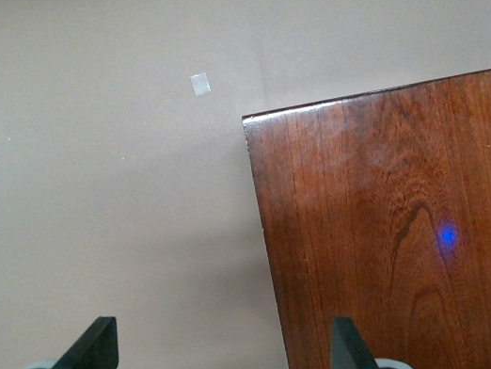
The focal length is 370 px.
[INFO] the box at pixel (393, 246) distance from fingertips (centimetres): 25.2
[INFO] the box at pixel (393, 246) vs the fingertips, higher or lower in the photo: higher
